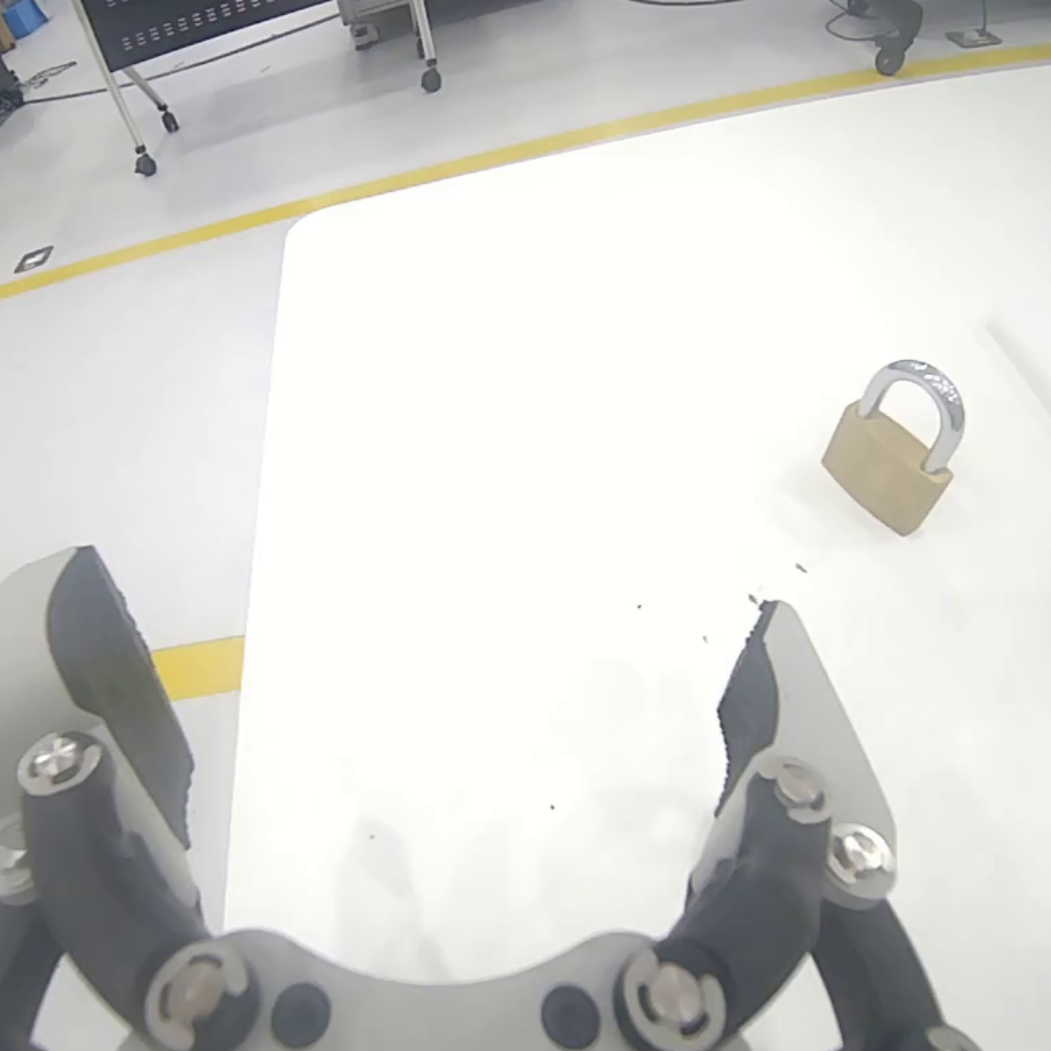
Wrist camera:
Q1. Measuring x from the photo's centre, increasing to the right, is the silver shackle's horizontal error positive or negative?
A1. Positive.

Q2. If this image were displayed mirrored, would the brass padlock show up on the right or left half?
A2. Left.

